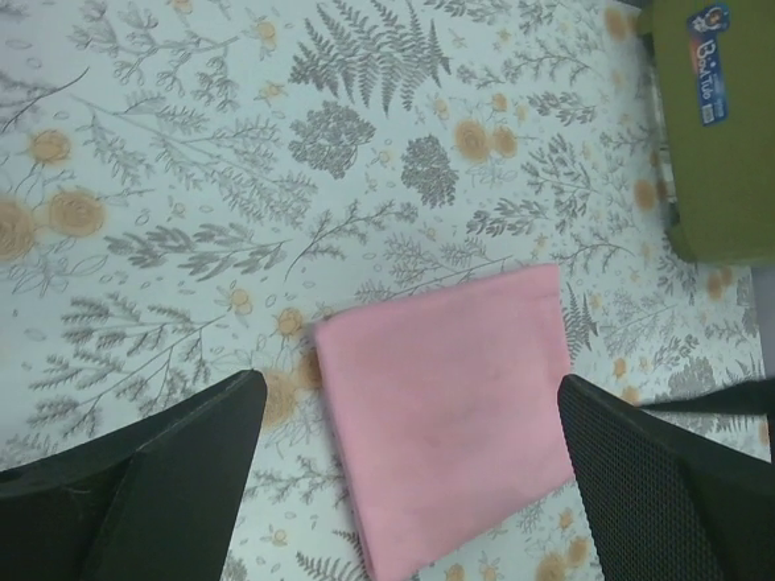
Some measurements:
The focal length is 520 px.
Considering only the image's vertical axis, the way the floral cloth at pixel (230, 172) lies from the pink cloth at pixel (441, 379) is up.
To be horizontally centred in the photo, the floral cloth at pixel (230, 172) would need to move right.
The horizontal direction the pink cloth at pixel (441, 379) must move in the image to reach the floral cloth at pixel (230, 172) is left.
